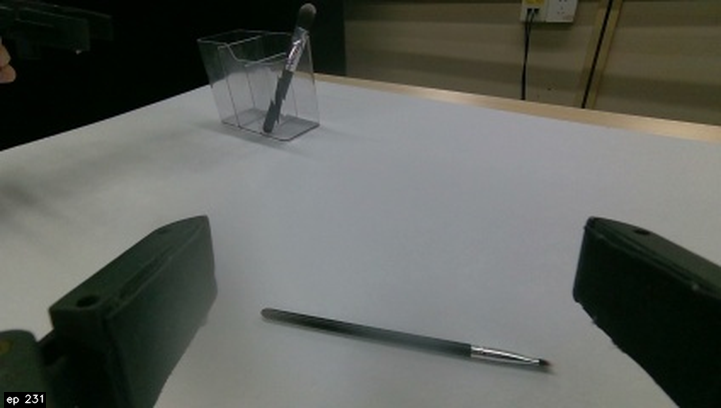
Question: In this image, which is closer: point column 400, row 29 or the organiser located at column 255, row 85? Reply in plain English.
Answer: Looks like the organiser located at column 255, row 85.

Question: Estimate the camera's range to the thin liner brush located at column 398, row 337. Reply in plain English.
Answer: The depth is 19.4 centimetres.

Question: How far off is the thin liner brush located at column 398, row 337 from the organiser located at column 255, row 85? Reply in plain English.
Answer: 30.3 centimetres

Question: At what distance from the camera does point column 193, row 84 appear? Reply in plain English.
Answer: I'd say 90.5 centimetres.

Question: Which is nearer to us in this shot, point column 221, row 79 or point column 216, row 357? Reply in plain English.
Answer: The nearer one is point column 216, row 357.

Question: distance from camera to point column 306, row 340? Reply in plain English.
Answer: About 19.7 centimetres from the camera.

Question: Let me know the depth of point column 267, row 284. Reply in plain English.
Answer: Roughly 23.3 centimetres.

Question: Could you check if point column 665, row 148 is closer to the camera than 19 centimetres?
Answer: No

